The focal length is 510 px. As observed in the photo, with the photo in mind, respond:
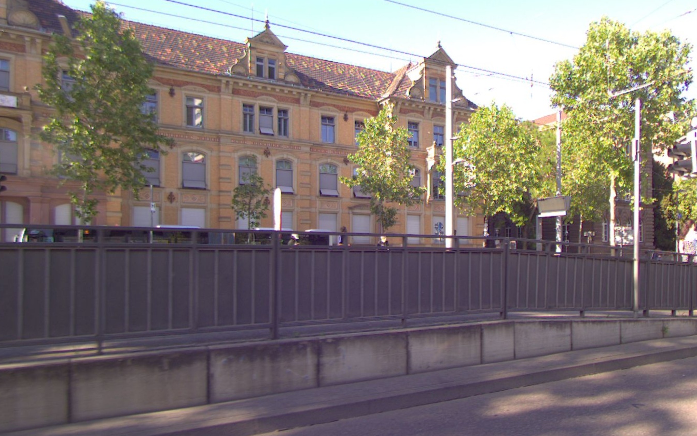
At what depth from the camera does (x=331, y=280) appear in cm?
501

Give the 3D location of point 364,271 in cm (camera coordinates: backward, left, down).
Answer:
(-519, -17, 53)

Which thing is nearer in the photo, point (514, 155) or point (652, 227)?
point (514, 155)

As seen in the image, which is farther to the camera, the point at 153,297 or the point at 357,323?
the point at 357,323

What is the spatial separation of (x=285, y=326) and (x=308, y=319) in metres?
0.34

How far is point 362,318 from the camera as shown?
5.09 metres

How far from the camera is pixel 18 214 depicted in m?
32.8

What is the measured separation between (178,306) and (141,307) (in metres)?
0.28

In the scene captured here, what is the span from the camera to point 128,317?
13.7 feet

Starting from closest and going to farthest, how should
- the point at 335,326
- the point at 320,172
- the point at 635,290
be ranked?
the point at 335,326, the point at 635,290, the point at 320,172

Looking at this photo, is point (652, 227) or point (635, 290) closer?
point (635, 290)

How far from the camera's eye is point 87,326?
13.3 ft

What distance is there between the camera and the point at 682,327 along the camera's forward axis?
24.3ft

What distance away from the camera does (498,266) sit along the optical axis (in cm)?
595

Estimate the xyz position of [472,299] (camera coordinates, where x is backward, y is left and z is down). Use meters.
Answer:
(-5.79, -1.43, 0.90)

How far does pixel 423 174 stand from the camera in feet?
152

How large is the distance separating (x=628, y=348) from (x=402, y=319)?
3.18 meters

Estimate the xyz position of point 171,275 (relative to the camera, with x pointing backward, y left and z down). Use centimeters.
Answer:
(-438, 148, 47)

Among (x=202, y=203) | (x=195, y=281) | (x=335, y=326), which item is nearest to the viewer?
(x=195, y=281)

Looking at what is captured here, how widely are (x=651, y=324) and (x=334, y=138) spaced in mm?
38979

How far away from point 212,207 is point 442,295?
36.1 meters

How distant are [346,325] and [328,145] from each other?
130 ft

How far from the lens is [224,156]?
40202 millimetres
